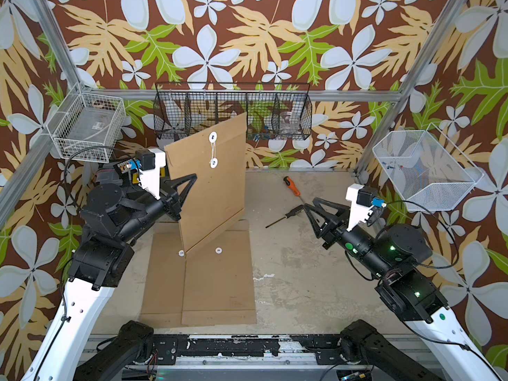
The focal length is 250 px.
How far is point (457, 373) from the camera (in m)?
0.419
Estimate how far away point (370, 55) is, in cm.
85.9
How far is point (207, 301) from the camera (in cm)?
84.7
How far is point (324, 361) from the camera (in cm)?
73.7
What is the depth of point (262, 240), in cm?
101.0
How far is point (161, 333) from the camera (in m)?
0.789
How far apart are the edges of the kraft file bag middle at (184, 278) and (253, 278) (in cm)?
24.8
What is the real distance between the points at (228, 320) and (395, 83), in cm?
102.7
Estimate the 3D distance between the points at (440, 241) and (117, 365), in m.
0.962
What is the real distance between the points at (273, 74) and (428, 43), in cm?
49.0
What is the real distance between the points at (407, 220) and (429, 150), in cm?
26.4
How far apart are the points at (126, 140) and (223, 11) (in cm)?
64.8
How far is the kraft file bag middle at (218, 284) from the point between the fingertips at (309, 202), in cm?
47.0
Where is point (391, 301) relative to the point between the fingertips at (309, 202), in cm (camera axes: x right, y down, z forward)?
10.4, 17.6, -13.3
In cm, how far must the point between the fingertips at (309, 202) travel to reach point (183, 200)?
28.9
